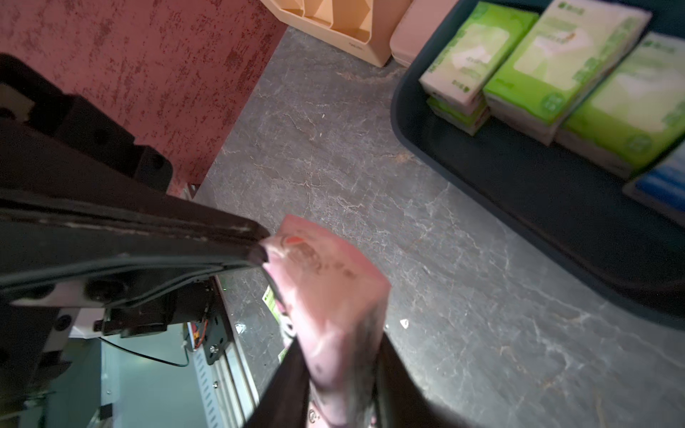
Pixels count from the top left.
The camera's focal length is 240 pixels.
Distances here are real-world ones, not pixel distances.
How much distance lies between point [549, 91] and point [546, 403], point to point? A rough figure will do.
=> approximately 207 mm
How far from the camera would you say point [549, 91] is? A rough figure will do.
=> approximately 161 mm
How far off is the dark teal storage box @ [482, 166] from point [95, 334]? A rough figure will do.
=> approximately 490 mm
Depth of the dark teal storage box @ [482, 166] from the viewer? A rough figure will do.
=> approximately 227 mm
